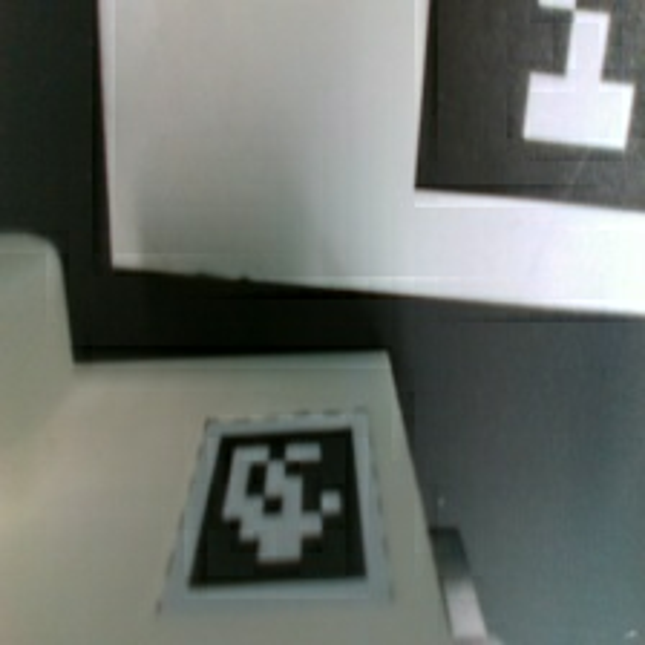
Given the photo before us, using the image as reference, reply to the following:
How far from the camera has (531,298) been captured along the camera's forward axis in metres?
0.09

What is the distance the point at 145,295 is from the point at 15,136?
2.5 cm

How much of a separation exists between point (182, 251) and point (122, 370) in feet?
0.06

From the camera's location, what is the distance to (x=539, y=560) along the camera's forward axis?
3.78 inches

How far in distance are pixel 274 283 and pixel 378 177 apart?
0.02 m

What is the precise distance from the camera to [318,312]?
8.4 cm

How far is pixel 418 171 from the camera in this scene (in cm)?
8.0

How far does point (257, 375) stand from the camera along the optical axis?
0.272ft

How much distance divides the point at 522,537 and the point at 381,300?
4.2 centimetres

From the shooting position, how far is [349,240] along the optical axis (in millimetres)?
82

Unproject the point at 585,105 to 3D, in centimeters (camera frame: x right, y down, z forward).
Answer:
(4.4, -2.0, 7.8)

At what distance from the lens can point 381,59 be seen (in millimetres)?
76

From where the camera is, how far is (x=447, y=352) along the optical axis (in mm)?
86

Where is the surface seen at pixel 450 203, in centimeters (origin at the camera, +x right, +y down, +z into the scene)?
(2.2, -1.1, 8.1)

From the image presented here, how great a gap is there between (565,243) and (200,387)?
6.7 centimetres

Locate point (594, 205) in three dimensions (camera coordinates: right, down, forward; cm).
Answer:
(4.8, -1.1, 8.2)

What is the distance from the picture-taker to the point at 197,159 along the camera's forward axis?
0.08 m
